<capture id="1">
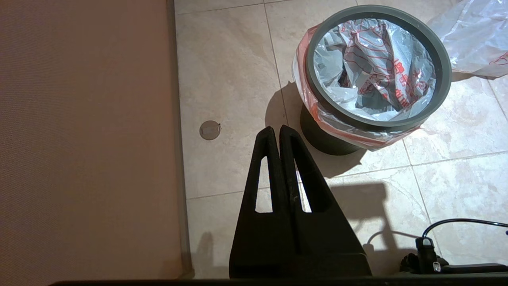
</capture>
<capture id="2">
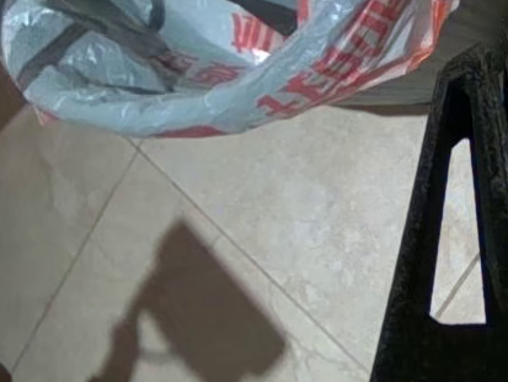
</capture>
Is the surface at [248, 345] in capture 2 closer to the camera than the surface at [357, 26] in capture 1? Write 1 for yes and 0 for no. 0
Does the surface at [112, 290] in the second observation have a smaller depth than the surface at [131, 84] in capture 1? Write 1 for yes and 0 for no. 0
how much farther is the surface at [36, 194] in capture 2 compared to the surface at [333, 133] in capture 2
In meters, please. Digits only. 0.204
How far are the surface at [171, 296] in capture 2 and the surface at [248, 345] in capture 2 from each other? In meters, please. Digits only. 0.088
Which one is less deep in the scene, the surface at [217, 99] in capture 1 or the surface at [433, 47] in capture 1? surface at [433, 47] in capture 1
